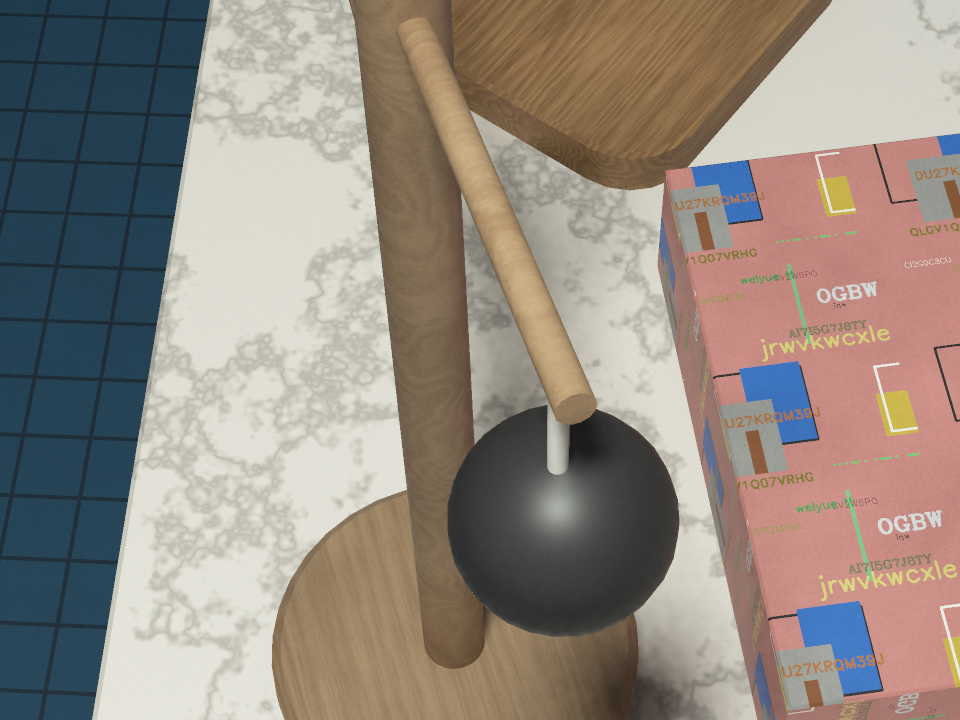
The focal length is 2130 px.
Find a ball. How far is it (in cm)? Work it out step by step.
Position in the image: (563, 524)
Edges: (447, 513), (678, 531)
Size in the image = sqrt((678 - 447)^2 + (531 - 513)^2) = 232 px
True size ≈ 3.9 cm
Depth = focal length * true size / size in the image = 2130 * 3.9 / 232 = 35.8 cm
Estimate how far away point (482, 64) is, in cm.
75.0
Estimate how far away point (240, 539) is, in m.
0.658
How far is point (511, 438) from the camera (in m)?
0.355
